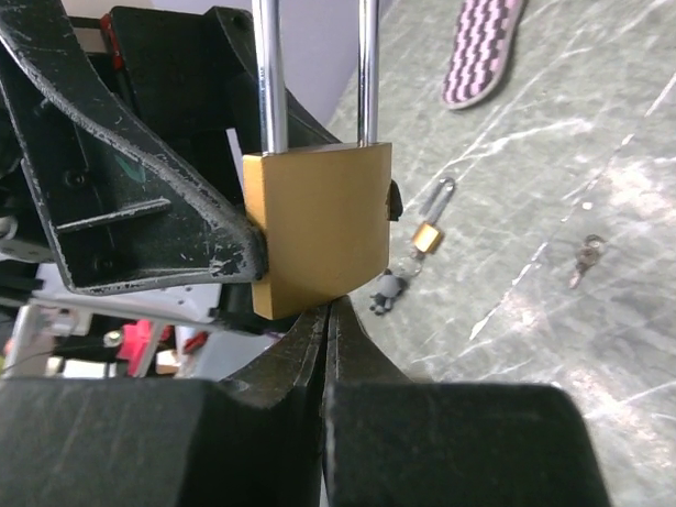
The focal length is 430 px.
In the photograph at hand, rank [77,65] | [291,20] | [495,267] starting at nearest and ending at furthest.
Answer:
1. [77,65]
2. [495,267]
3. [291,20]

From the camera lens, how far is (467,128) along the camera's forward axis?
1.548 ft

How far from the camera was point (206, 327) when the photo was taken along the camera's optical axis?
56.8 cm

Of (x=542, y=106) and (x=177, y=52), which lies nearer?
(x=177, y=52)

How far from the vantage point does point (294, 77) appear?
2.444 ft

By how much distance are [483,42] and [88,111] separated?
44.5 cm

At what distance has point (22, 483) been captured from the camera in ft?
0.102

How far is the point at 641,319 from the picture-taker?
286mm

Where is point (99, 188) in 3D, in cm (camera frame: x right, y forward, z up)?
(-8.2, 14.9, 2.2)

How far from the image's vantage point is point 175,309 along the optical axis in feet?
1.784

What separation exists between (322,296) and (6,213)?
0.213m

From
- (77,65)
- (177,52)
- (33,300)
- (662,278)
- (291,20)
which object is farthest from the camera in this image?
(291,20)

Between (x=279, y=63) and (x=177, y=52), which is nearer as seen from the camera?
(x=279, y=63)

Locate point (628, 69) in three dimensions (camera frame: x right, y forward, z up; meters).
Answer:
(0.233, 0.336, 0.147)

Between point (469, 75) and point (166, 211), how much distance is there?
426 millimetres

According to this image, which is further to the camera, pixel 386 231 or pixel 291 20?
pixel 291 20

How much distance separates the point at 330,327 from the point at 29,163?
0.363 ft

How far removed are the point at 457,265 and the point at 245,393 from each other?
393 millimetres

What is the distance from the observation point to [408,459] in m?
0.031

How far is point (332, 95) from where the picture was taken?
2.563 feet

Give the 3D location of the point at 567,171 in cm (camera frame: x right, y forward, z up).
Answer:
(19.4, 35.8, 7.0)

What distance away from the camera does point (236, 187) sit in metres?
0.208

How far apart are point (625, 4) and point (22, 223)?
472 mm
